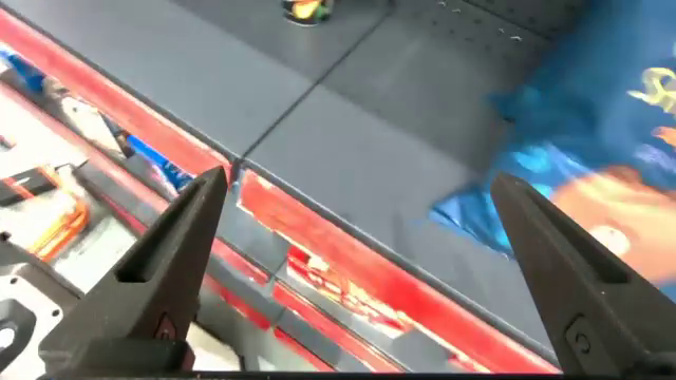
1. Out of the surface at (600, 80) and the surface at (358, 153), which is closer in?
surface at (600, 80)
2. Estimate the true distance between the surface at (268, 38) and the surface at (657, 36). (in meters) Round it. Leave out the unit.
0.33
3. What's the distance from my viewpoint to the surface at (592, 300), in meters? Round it. Leave out the unit.
0.07
4. Tell me the distance from the viewpoint to the surface at (154, 116). (in meters) Round it. Leave out the unit.
0.34
5. The surface at (637, 187) or the surface at (657, 36), farther from camera?
surface at (637, 187)
